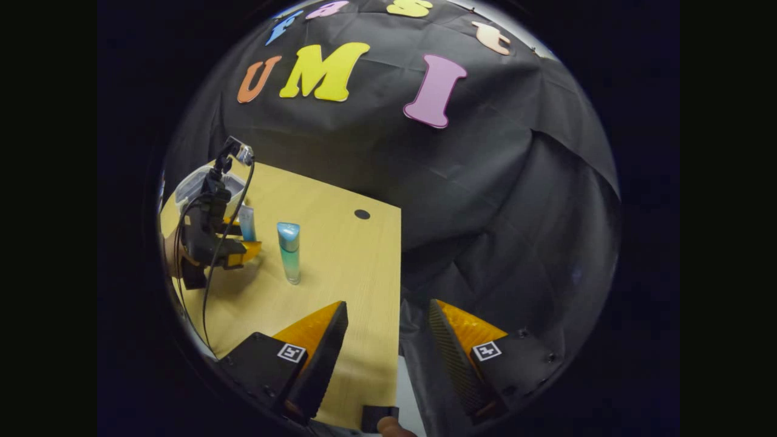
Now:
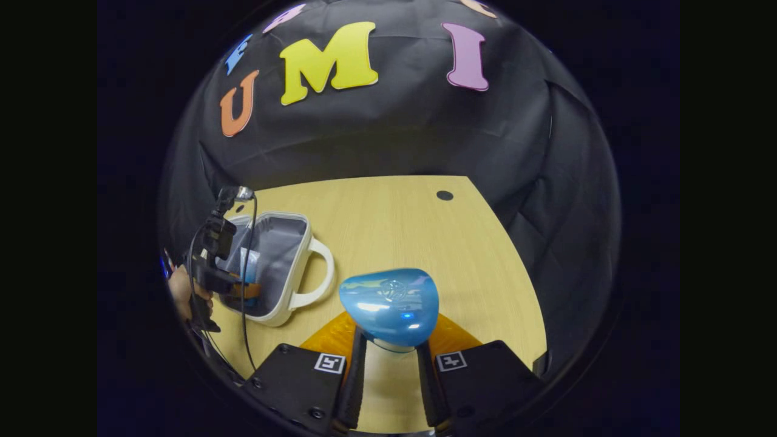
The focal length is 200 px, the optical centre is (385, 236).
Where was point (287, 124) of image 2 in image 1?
[275, 112]
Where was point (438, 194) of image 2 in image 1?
[357, 211]
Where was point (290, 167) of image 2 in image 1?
[261, 151]
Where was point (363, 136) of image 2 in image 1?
[321, 143]
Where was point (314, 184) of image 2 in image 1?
[270, 171]
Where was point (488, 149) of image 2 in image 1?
[430, 186]
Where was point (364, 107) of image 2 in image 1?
[332, 119]
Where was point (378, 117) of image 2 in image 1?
[339, 131]
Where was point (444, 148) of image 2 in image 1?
[385, 174]
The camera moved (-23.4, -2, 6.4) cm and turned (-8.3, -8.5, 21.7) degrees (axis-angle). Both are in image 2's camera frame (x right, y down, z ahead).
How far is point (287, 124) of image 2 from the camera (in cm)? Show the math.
Same point in image 1: (275, 112)
Lens distortion: too large to triangulate
Depth by eye ≈ 53.3 cm
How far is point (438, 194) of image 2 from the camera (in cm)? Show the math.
Same point in image 1: (357, 211)
Lens distortion: too large to triangulate
Depth by eye ≈ 63.6 cm
